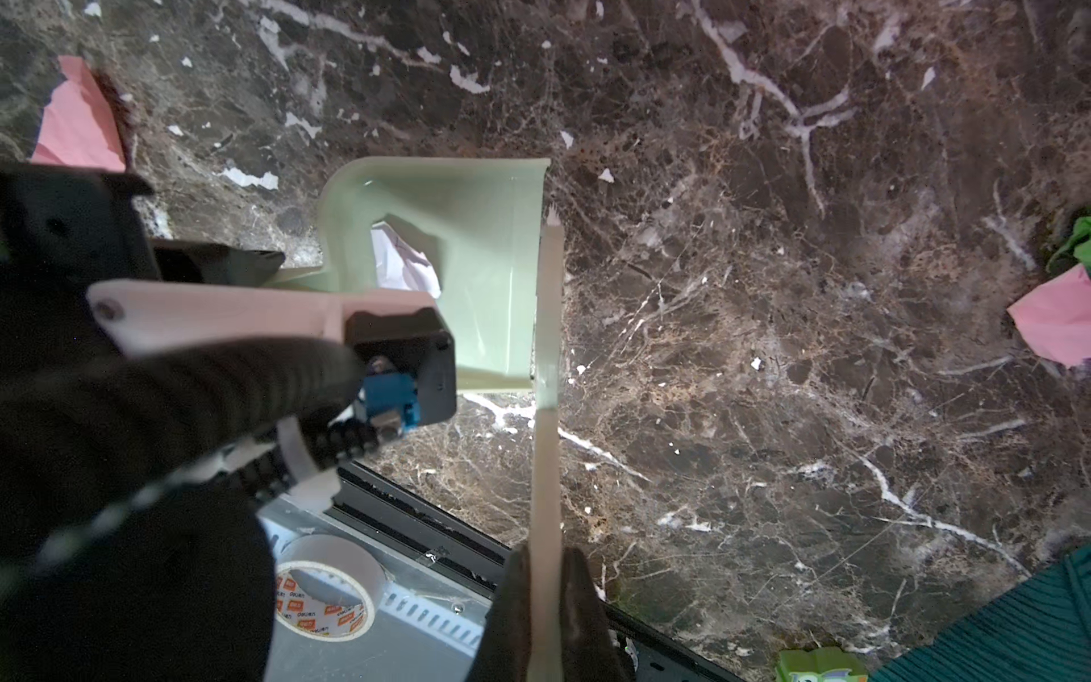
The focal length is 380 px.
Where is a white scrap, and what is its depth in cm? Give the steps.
Location: (233, 174)
Opposite edges: (218, 174), (278, 182)
Size in pixels = √((278 - 218)² + (182 - 174)²) = 61 px
Actual size ≈ 3.4 cm
Depth = focal length × actual size / size in pixels = 380 × 3.4 / 61 = 21.2 cm
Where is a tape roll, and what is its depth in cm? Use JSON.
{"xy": [320, 590], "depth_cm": 33.9}
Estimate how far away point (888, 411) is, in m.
0.263
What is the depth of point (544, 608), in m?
0.076
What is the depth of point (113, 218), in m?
0.102
